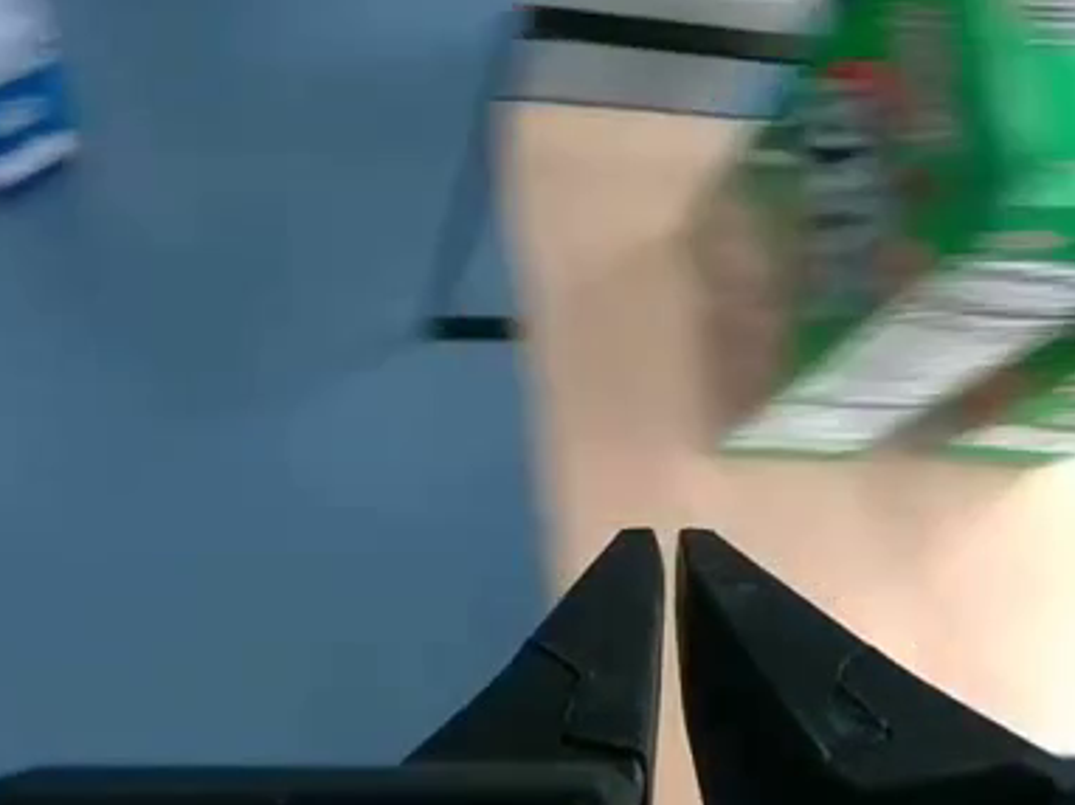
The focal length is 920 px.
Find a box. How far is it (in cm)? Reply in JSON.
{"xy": [975, 178], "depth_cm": 15.6}
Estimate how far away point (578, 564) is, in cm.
22.3
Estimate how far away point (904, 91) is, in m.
0.178
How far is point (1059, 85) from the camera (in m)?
0.147
